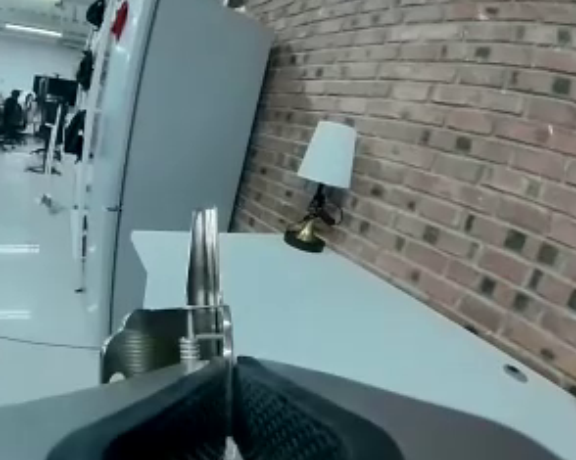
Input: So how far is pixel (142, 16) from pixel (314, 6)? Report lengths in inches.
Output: Estimated: 26.2 in.
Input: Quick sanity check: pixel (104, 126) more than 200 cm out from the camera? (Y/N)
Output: N
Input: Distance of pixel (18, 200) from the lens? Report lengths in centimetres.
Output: That's 204.9 cm.
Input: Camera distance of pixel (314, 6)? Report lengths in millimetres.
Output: It's about 1002 mm away.
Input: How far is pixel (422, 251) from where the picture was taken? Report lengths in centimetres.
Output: It's about 75.5 cm away.
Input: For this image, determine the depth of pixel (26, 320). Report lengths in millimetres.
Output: Depth: 1040 mm.
